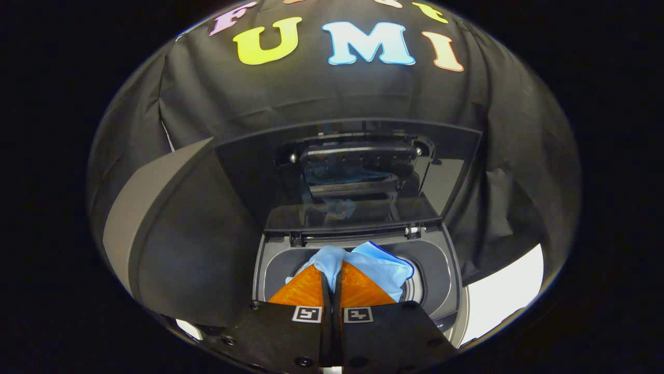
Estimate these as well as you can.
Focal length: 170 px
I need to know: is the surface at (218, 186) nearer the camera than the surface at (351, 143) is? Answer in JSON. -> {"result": false}
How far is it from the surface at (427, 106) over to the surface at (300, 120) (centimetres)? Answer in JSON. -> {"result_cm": 57.9}
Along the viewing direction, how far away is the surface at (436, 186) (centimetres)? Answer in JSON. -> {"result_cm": 23.3}
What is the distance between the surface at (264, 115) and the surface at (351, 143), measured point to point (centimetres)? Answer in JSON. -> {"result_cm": 67.8}
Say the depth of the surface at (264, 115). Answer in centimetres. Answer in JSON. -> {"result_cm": 65.1}
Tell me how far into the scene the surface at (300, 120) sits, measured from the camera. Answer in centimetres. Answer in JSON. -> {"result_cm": 68.3}
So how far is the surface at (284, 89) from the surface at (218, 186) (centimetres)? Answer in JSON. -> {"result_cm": 61.2}
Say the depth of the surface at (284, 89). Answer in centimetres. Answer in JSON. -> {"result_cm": 57.3}
